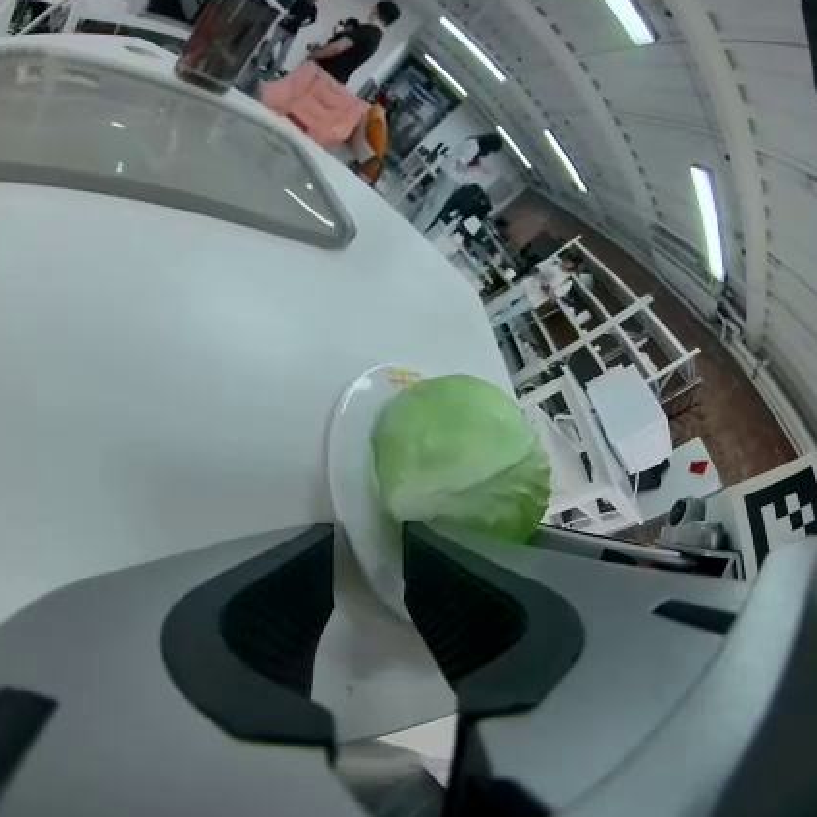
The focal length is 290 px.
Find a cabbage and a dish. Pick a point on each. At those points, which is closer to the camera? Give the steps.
Cabbage: at (456, 454), depth: about 9.9 cm
Dish: at (350, 458), depth: about 13.0 cm
Compare the depths: 9.9 < 13.0
Closer to the camera: cabbage
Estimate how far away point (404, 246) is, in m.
0.39
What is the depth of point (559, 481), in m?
0.99
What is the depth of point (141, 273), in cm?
10.6
